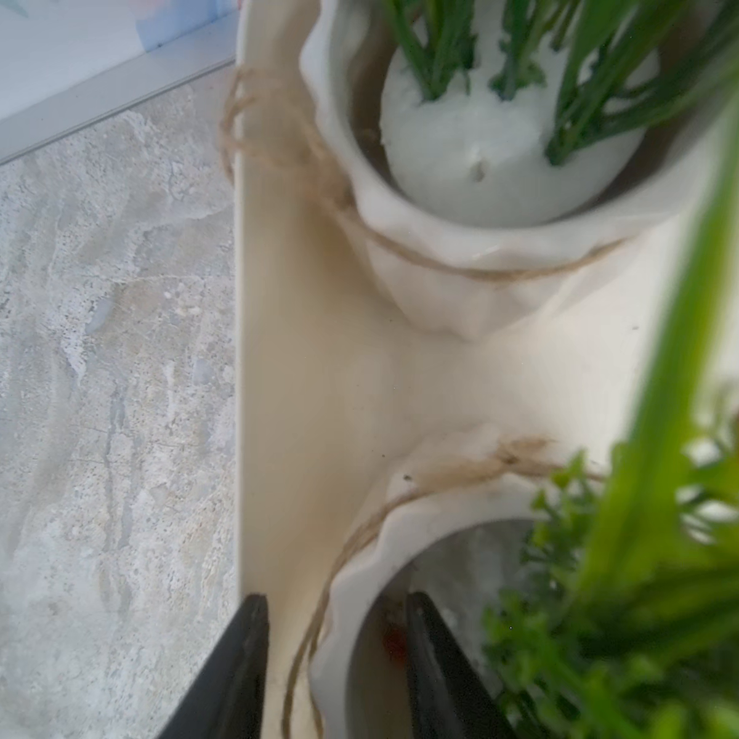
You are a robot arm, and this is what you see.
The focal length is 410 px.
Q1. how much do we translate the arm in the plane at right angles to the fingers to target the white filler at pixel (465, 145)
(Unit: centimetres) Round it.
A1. right: 3 centimetres, up: 9 centimetres

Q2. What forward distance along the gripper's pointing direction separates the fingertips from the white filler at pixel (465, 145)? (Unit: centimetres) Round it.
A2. 4 centimetres

